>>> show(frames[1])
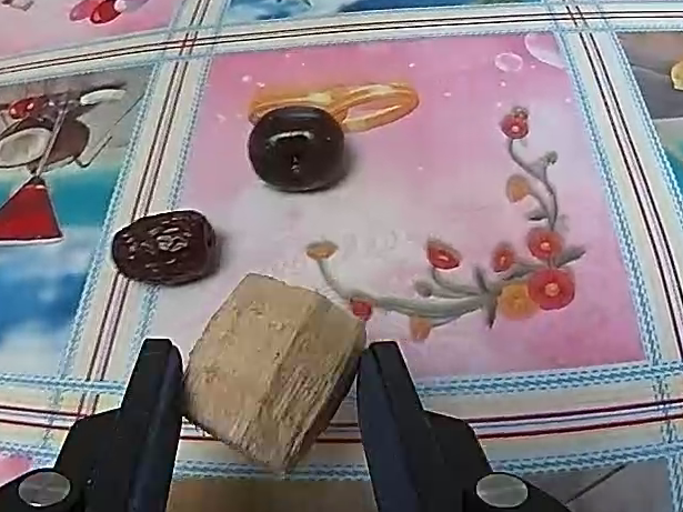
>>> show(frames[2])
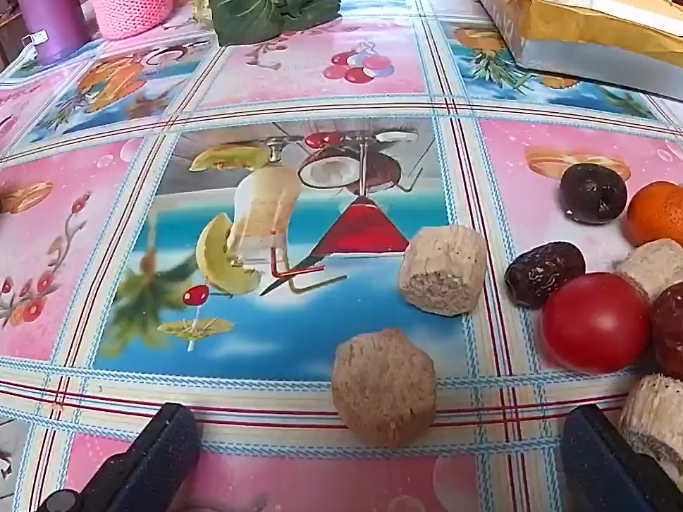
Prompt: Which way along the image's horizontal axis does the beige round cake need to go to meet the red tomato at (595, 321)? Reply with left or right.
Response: right

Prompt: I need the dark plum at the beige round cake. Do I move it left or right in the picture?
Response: left

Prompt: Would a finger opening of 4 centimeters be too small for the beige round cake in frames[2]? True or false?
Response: false

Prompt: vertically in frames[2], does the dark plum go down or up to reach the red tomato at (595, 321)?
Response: down

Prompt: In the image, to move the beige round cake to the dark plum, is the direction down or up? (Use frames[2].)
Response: up

